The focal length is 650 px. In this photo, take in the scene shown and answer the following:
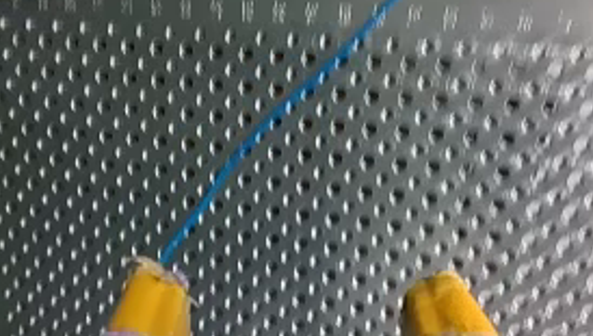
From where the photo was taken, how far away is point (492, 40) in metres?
0.369

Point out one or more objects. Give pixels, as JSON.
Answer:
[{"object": "blue cable", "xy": [293, 98]}]

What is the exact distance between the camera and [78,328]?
0.495m

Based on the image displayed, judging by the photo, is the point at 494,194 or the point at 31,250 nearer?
the point at 494,194

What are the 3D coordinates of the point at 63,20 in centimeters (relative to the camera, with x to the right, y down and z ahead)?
(-15.2, -9.6, 42.9)

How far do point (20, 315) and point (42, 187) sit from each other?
0.112 metres

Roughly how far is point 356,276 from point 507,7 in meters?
0.188

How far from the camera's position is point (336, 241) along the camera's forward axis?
1.393 ft

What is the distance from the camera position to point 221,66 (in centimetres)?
41.1

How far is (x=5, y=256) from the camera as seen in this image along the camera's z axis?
1.617 ft

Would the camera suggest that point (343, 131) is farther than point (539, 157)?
Yes

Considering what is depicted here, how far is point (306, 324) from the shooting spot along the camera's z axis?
44.6 cm

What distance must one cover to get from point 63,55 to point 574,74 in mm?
318

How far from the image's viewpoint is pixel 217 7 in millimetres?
402

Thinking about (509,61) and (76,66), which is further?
(76,66)

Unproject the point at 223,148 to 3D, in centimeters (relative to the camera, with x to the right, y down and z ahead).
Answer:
(-4.8, -1.3, 42.7)

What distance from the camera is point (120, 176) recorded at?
45.1 centimetres

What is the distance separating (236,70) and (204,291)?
159 mm
